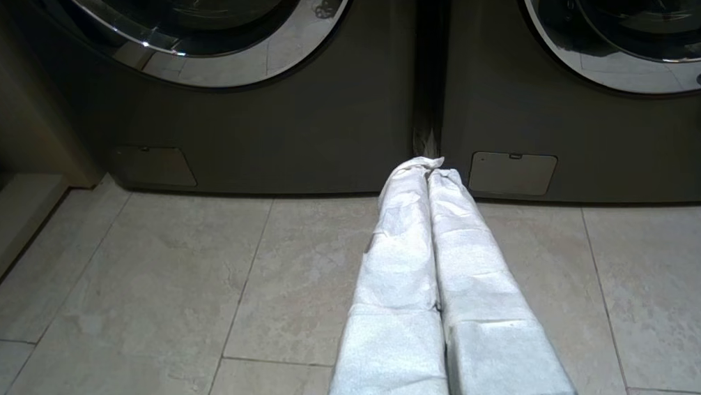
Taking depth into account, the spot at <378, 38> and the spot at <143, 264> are 65.3 cm apart.
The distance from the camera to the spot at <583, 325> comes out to 79.3 cm.
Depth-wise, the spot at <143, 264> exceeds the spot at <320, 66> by 18.1 cm.
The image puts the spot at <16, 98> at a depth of 89.7 cm.
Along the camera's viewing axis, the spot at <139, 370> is 81.7 cm out.
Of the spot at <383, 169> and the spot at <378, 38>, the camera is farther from the spot at <383, 169>.
